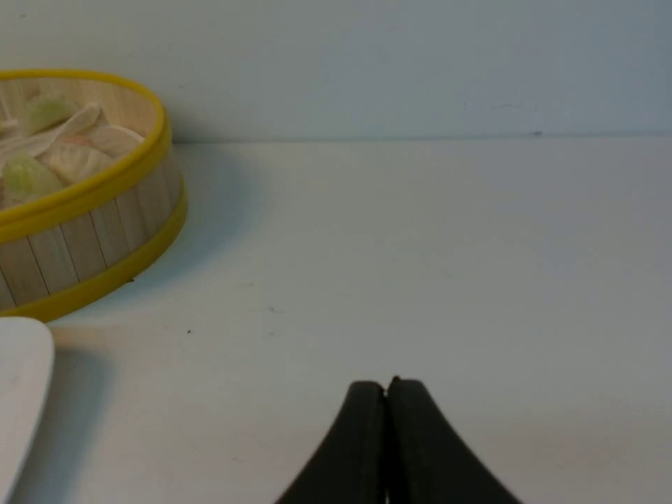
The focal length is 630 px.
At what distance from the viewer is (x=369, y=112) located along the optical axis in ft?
1.854

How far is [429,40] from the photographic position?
527mm

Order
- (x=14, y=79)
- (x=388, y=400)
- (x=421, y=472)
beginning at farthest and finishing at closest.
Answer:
(x=14, y=79) > (x=388, y=400) > (x=421, y=472)

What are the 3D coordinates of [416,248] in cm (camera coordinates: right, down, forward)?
(5.5, -0.3, 43.2)

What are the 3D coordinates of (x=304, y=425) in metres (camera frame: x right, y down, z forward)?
(-0.015, 0.084, 0.306)

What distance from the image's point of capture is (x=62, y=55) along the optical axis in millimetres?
550

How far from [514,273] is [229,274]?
0.605 ft

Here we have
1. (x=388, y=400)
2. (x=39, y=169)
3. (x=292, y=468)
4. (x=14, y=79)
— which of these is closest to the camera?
(x=388, y=400)

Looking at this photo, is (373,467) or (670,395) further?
(670,395)

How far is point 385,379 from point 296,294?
0.303 feet

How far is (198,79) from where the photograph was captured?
0.556m

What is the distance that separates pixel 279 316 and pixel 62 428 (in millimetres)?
127

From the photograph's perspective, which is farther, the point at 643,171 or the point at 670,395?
the point at 643,171

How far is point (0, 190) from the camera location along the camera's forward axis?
0.455 m

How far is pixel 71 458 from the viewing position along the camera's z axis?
0.982ft

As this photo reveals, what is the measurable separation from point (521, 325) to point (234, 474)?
179 millimetres

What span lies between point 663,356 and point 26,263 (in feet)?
1.160

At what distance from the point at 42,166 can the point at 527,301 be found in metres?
0.353

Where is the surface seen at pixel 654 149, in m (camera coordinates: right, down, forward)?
(0.275, -0.089, 0.541)

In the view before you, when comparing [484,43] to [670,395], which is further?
[484,43]

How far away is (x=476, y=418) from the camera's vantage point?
30.3 cm

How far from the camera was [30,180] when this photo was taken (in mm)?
454

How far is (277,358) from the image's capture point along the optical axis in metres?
0.348
